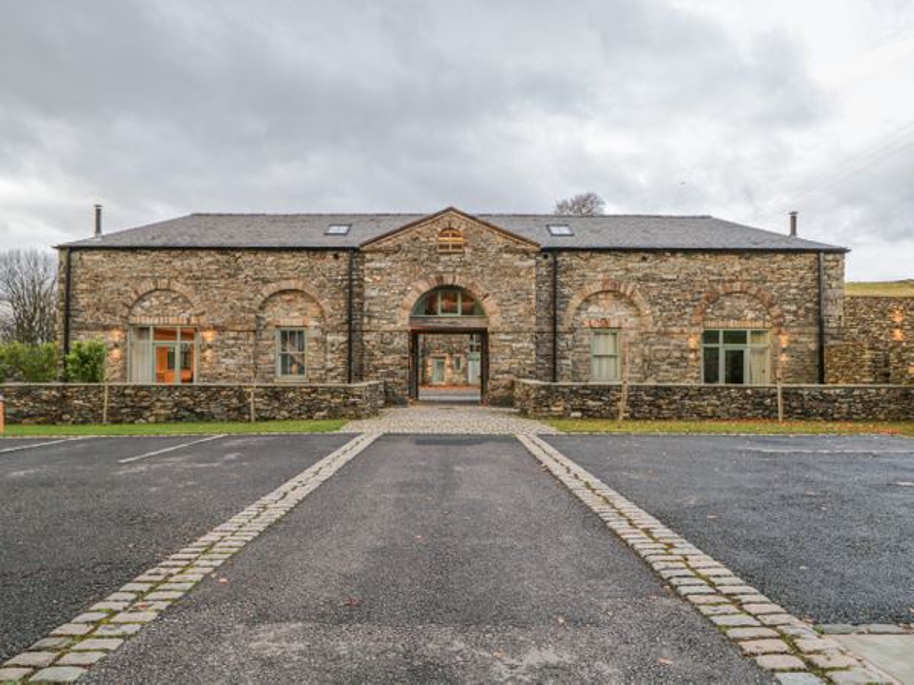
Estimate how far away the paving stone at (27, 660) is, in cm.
272.9
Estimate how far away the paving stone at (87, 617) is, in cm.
322.1
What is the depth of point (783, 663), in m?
2.71
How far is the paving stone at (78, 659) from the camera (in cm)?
275.2
